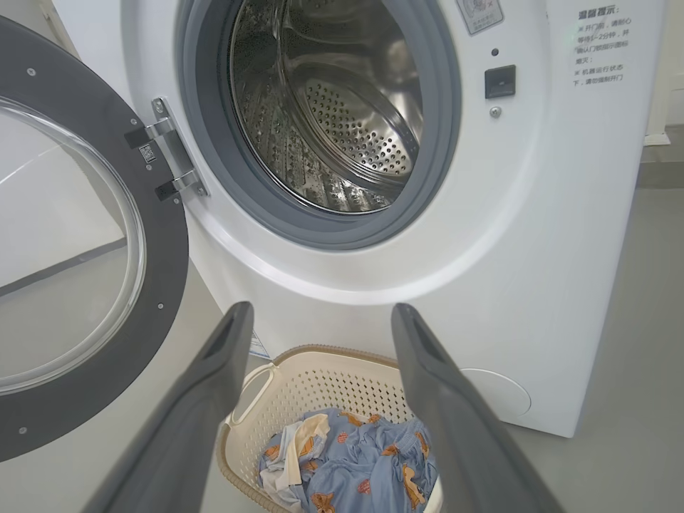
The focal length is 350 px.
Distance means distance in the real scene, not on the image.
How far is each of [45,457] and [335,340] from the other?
2.098ft

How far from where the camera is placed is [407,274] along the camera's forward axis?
437 mm

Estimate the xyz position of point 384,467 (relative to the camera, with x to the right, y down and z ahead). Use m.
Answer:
(0.051, 0.259, 0.434)

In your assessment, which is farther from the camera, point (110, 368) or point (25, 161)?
point (110, 368)

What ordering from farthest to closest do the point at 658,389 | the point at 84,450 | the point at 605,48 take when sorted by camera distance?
the point at 84,450 > the point at 658,389 > the point at 605,48

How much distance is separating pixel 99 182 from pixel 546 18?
18.53 inches

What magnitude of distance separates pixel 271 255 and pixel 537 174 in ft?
1.157

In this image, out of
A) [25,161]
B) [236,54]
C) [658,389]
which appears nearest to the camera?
[25,161]

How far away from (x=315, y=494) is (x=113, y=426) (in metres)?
0.496

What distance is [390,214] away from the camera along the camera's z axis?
1.296 ft

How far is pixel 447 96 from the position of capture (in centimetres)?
30.3

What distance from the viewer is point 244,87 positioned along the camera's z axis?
48.6 centimetres

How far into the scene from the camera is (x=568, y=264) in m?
0.326

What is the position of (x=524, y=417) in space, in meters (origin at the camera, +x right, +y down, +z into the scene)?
(0.235, 0.210, 0.473)

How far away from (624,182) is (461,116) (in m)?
0.129

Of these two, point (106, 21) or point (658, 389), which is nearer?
point (106, 21)

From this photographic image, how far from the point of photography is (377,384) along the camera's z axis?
52.3 cm

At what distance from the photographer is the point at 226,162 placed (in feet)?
1.500

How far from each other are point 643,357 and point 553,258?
0.381 meters

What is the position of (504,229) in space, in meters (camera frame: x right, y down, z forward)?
(0.147, -0.025, 0.334)

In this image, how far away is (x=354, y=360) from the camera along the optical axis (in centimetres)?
52.4

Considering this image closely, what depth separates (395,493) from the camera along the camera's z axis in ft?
1.343

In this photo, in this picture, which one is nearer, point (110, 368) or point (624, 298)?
point (110, 368)
